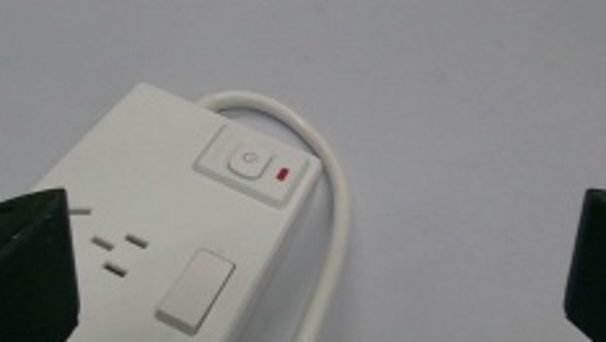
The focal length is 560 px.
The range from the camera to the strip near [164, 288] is 17.6cm.
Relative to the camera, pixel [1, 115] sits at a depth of 24.3cm.
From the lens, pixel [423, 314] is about 21.5cm away.
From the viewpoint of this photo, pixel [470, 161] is 27.5cm away.
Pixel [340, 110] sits 28.1cm from the camera.
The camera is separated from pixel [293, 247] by 22.5cm.
